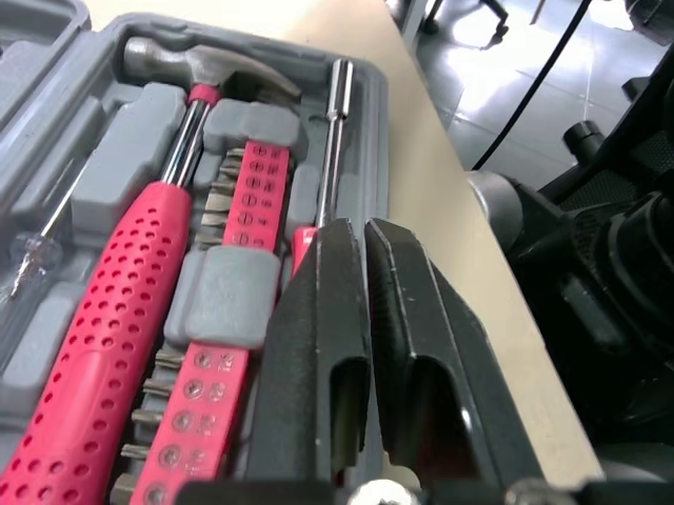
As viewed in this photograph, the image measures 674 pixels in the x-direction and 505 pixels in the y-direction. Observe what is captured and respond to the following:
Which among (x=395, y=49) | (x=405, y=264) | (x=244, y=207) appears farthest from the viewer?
(x=395, y=49)

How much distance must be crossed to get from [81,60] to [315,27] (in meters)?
0.151

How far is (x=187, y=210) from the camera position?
0.424 feet

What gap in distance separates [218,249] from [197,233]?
0.019 meters

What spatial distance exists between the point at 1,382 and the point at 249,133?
0.102 m

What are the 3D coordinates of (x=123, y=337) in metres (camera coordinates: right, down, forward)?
(-0.052, 0.021, 0.100)

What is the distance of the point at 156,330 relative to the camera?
4.23 inches

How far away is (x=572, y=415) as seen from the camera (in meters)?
0.126

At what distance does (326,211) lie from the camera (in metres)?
0.136

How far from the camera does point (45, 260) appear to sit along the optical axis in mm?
116

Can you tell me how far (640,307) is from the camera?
22.1 centimetres

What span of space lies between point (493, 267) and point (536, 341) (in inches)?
1.19

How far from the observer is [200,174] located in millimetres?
143

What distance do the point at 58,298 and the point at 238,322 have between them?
4.8 cm

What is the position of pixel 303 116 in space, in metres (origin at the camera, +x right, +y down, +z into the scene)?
(-0.015, -0.059, 0.178)

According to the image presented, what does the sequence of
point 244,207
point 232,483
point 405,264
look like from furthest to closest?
point 244,207, point 405,264, point 232,483

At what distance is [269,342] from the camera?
63mm

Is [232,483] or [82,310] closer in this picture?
[232,483]

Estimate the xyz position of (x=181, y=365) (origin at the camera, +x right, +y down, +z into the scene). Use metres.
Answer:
(-0.036, 0.026, 0.096)

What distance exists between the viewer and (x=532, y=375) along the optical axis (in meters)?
0.132

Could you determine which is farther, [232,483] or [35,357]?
[35,357]

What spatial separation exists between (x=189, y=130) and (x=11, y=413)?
10.0cm

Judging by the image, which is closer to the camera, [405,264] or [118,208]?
[405,264]
